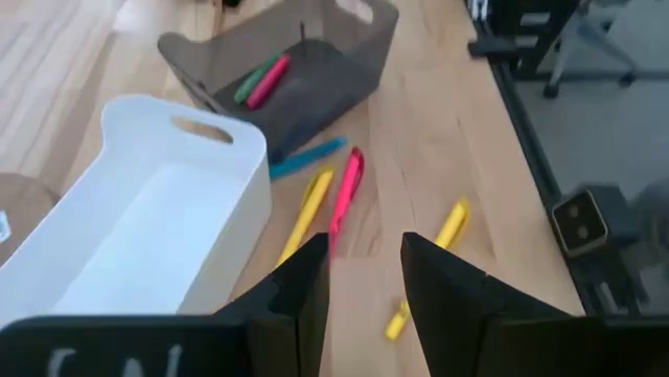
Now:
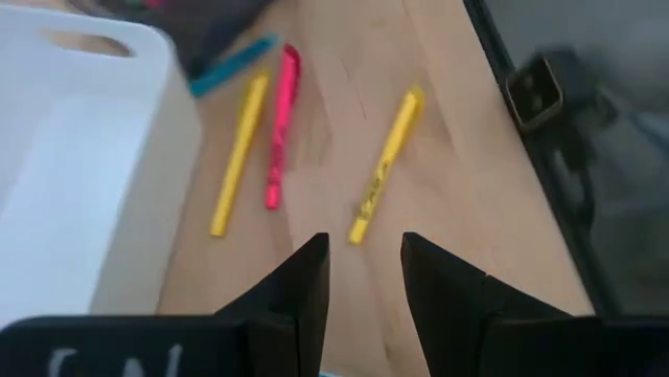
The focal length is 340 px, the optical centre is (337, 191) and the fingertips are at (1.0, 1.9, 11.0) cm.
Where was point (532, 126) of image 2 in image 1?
[577, 253]
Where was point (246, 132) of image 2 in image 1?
[309, 214]
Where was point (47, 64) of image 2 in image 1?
[166, 140]
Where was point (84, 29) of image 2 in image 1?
[203, 120]
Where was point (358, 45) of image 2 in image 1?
[416, 155]
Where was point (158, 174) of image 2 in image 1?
[231, 241]
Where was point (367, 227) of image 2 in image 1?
[404, 324]
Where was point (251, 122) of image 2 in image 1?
[313, 208]
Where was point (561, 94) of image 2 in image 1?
[606, 229]
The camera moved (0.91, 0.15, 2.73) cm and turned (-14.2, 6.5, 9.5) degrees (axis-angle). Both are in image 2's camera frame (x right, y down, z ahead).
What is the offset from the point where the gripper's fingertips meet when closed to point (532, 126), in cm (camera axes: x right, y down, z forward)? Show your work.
In image 1: (577, 253)
Lens distortion: small
With the camera's turn undone = (577, 253) rotated by (14.2, -6.5, -9.5) degrees = (523, 132)
Shift in x = 523 - 532 = -9 px, too small to triangulate
Depth ≈ 25.8 cm
Right of the camera ≈ 15.0 cm
Down from the camera ≈ -5.0 cm
From the fingertips = (right, down, depth) - fingertips = (15.0, -5.0, 25.8) - (1.0, 1.9, 11.0) = (14.0, -6.9, 14.8) cm
If I closed now, would that point be between the fingertips? no
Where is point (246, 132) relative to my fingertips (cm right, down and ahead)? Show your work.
In image 1: (309, 214)
Lens distortion: small
With the camera's turn undone = (309, 214) rotated by (14.2, -6.5, -9.5) degrees = (266, 137)
Shift in x = 266 - 246 = 20 px
Pixels from centre = 266 - 337 = -71 px
Depth = (focal length * move right - pixels from centre * move ahead) / shift = (340 * 0.91 - (-71) * 2.73) / 20 = (309.4 - (-193.83)) / 20 = 503.23 / 20 = 25.2 cm
Right of the camera = (x - centre x) * depth / focal length = (246 - 337) * 25.2 / 340 = -6.7 cm
Down from the camera = (y - centre y) * depth / focal length = (132 - 191) * 25.2 / 340 = -4.4 cm
From the fingertips = (right, down, depth) - fingertips = (-6.7, -4.4, 25.2) - (1.0, 1.9, 11.0) = (-7.7, -6.3, 14.2) cm
If I closed now, would that point be between the fingertips? no
